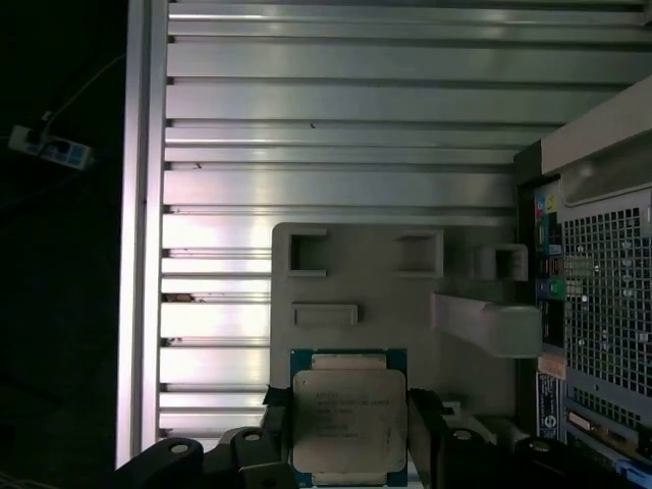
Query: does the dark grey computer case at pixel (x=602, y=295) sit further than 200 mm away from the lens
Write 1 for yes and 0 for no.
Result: 1
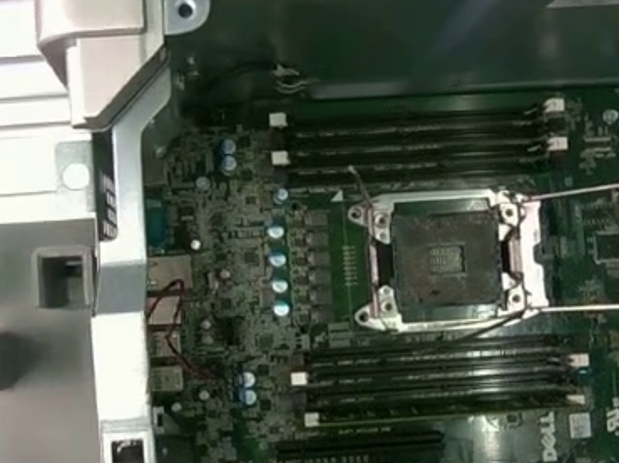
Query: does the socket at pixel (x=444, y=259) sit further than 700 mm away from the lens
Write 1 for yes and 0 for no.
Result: 0
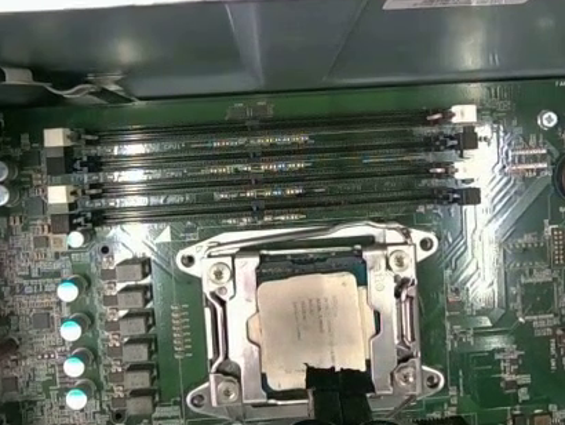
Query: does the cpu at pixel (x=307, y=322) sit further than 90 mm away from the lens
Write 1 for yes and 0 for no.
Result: 1
